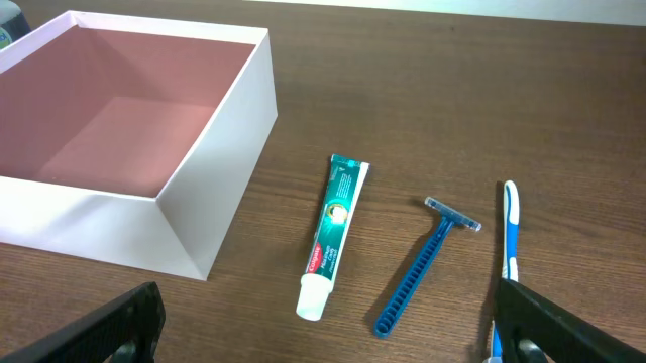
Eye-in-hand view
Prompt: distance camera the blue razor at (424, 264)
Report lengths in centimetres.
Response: 23.1 cm or so.

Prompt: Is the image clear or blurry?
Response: The image is mostly clear and in focus.

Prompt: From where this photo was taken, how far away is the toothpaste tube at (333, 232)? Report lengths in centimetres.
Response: Looks like 23.3 cm.

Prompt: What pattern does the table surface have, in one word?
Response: Woodgrain

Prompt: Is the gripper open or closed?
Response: The gripper is open.

